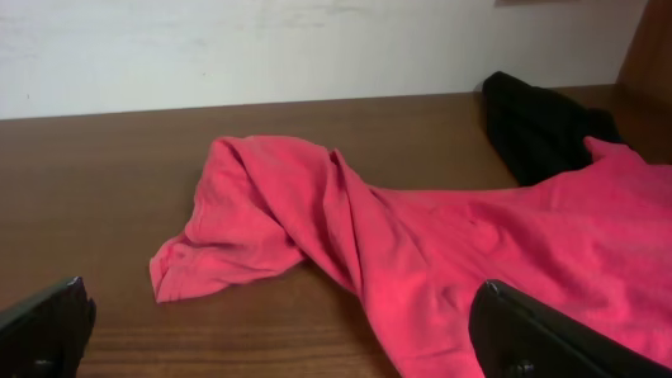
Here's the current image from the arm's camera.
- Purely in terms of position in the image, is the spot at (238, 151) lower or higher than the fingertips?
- Higher
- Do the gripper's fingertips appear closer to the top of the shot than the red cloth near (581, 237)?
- No
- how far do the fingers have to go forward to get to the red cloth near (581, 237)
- 17.8 centimeters
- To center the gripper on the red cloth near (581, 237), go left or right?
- Right
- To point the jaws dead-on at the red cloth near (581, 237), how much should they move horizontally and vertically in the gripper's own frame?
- Right 22.3 centimeters / down 11.5 centimeters
